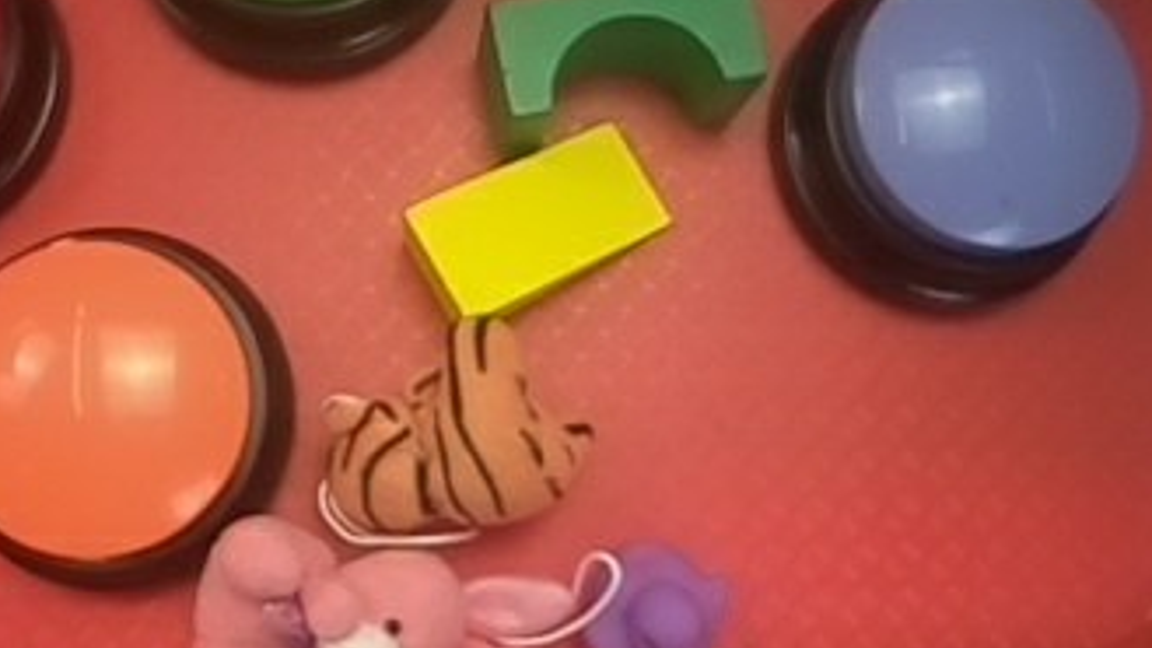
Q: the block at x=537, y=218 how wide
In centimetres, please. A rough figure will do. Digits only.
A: 3
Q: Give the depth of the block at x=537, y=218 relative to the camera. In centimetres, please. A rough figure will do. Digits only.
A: 27
